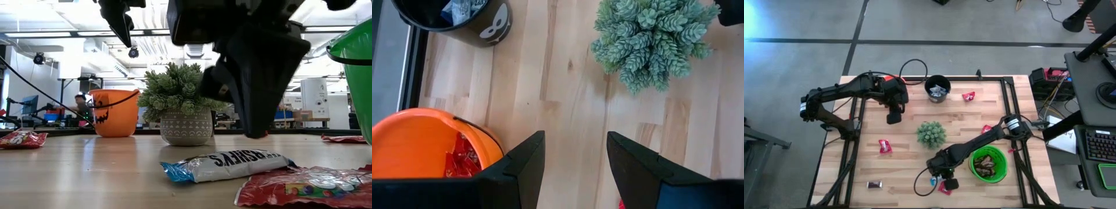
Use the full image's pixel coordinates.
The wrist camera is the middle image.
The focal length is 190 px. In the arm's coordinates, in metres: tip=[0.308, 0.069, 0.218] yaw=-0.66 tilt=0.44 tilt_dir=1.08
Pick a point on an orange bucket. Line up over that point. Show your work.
Orange bucket: at (412, 139)
Going straight down, the gripper lands at: (576, 127)
Gap right in the image ≈ -0.226 m
Gap up in the image ≈ -0.014 m
Image right, in the arm's axes = (cos(yaw), sin(yaw)) = (cos(-0.66), sin(-0.66)) = (0.790, -0.613)
Image up, in the arm's axes = (-sin(yaw), cos(yaw)) = (0.613, 0.790)
Move = gap right * image right + gap up * image up = -0.226 * (0.790, -0.613) + (-0.014) * (0.613, 0.790) = (-0.187, 0.127) m
New position = tip + move = (0.308, 0.069) + (-0.187, 0.127) = (0.121, 0.196) m
Length of the move = sqrt((-0.187)^2 + 0.127^2) = 0.226 m
Already lined up (within 0.02 m)? 0.226 >= 0.02, so no
